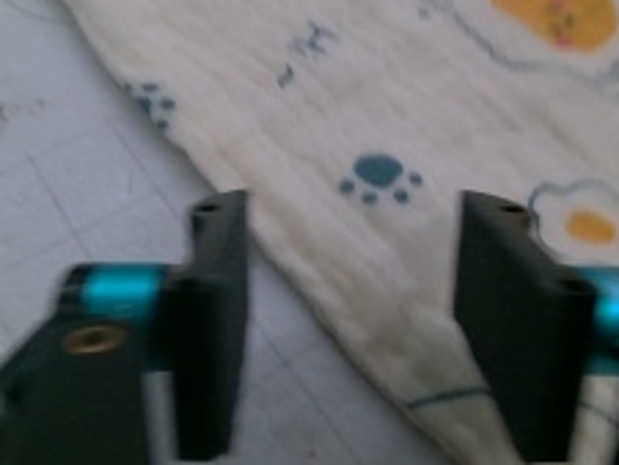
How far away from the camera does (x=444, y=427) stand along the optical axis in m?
0.110

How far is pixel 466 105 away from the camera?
154 millimetres

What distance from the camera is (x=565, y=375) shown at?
0.239 ft

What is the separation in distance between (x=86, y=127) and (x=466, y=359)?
0.099 m

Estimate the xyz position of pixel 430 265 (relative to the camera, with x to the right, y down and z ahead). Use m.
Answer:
(0.026, 0.007, 0.128)

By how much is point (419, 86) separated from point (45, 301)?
104 millimetres

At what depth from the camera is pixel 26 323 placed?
113 millimetres

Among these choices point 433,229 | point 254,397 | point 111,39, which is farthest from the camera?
point 111,39

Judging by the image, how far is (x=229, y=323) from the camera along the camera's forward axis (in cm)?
7.8

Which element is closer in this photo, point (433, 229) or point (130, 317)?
point (130, 317)

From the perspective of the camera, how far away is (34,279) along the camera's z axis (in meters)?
0.118

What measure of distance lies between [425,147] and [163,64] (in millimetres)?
70

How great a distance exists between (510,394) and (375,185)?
2.59 inches

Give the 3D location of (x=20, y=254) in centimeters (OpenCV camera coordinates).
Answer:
(-5.9, 0.4, 12.1)

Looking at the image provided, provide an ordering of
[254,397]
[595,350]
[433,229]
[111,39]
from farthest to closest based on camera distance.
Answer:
[111,39]
[433,229]
[254,397]
[595,350]

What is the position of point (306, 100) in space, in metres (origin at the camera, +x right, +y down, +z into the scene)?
(-0.001, -0.034, 0.151)

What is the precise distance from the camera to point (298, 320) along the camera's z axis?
0.389 ft

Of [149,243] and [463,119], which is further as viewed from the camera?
[463,119]

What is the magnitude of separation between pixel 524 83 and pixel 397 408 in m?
0.098

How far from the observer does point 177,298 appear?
73 mm

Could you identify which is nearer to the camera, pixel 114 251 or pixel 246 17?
pixel 114 251

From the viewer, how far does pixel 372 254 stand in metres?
0.128
